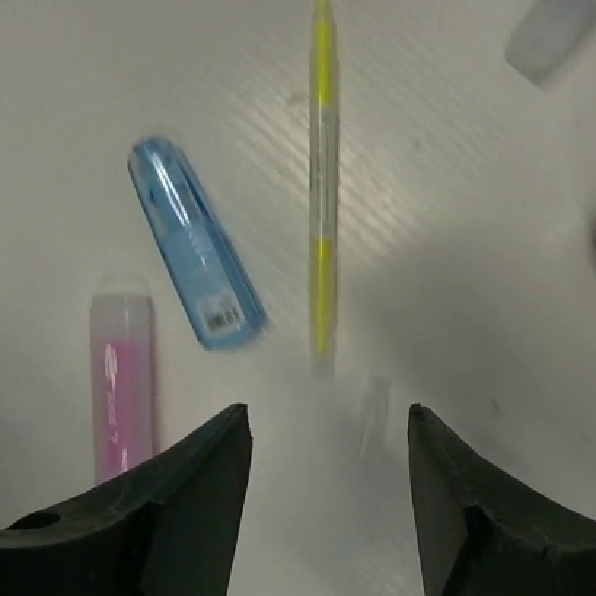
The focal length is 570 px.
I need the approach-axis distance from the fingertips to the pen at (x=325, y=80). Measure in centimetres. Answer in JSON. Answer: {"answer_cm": 13.2}
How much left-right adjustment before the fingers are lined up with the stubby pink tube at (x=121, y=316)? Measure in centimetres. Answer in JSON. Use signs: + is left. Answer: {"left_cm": 8.6}
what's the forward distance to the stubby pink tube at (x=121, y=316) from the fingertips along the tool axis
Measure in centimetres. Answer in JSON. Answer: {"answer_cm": 7.3}
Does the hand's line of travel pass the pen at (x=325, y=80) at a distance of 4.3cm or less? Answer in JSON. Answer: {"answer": true}
